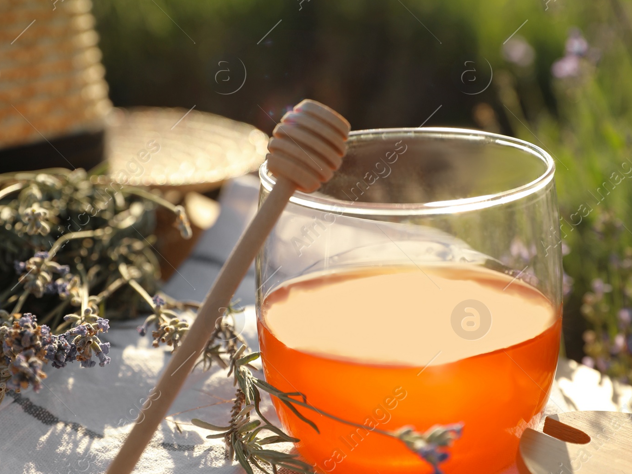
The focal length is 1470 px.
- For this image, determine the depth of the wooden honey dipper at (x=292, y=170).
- 44.4 cm
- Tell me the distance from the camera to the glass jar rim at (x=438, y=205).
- 45.0 cm
